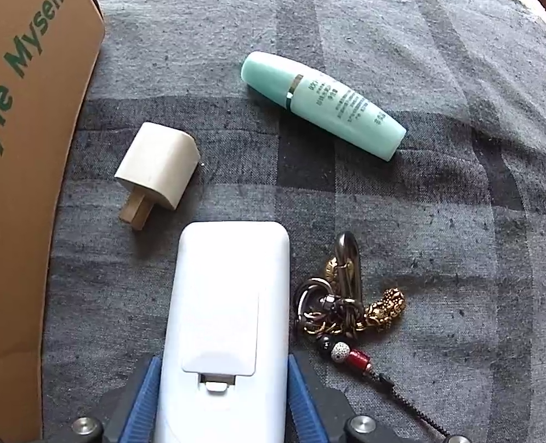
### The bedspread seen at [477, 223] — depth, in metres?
0.151

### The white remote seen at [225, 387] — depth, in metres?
0.093

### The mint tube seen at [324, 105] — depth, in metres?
0.152

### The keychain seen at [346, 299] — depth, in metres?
0.132

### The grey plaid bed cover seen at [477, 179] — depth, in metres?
0.159

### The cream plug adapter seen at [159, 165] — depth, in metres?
0.130

